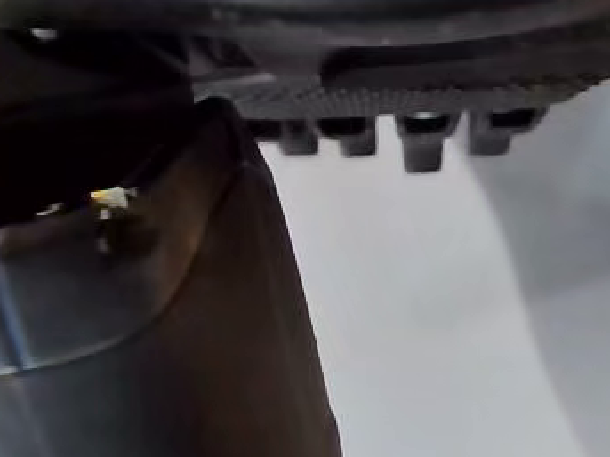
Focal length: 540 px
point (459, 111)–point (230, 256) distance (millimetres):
48
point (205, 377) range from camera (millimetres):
68
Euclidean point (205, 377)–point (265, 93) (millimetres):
45
